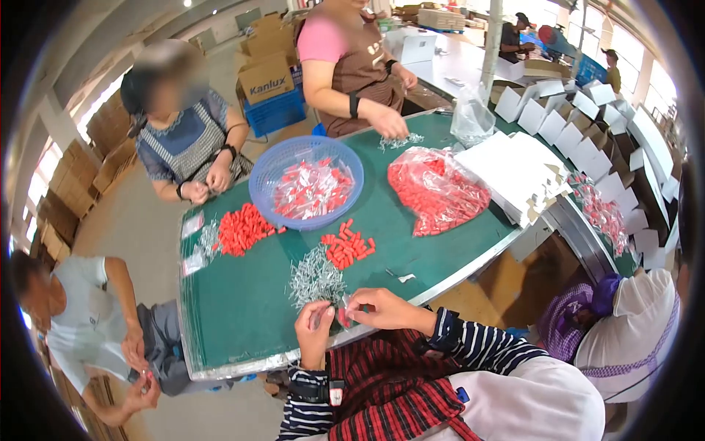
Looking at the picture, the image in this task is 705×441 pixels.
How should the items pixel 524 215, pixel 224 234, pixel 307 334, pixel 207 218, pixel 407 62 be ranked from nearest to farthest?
pixel 307 334
pixel 524 215
pixel 224 234
pixel 207 218
pixel 407 62

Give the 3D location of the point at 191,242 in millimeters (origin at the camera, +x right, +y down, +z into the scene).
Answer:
(-508, 93, 576)

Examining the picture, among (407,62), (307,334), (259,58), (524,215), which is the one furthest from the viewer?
(259,58)

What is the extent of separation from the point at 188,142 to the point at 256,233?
1.473 ft

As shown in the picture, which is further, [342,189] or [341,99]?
[341,99]

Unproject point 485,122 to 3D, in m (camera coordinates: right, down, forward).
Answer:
(0.492, -0.333, 0.684)

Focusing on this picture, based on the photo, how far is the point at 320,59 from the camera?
0.620m

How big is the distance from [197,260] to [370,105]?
0.684m

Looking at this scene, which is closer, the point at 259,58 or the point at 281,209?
the point at 281,209

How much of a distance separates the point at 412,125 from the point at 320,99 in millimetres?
377

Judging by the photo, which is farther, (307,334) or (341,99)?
(341,99)

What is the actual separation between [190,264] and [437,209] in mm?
694

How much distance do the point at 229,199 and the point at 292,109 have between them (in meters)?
1.610

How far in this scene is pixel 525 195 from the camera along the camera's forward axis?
1.599 feet

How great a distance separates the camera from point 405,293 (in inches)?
17.54

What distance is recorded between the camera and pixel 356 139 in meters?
0.746

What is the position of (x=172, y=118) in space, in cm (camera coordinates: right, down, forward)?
(-63.5, -33.2, 55.5)

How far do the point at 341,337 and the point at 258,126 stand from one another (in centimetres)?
211.4

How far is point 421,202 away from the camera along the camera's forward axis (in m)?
0.529

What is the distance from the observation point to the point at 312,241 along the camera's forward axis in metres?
0.545

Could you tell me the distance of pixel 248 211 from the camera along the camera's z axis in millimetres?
597

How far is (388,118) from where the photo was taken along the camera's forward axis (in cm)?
62.7

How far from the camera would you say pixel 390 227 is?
541 millimetres
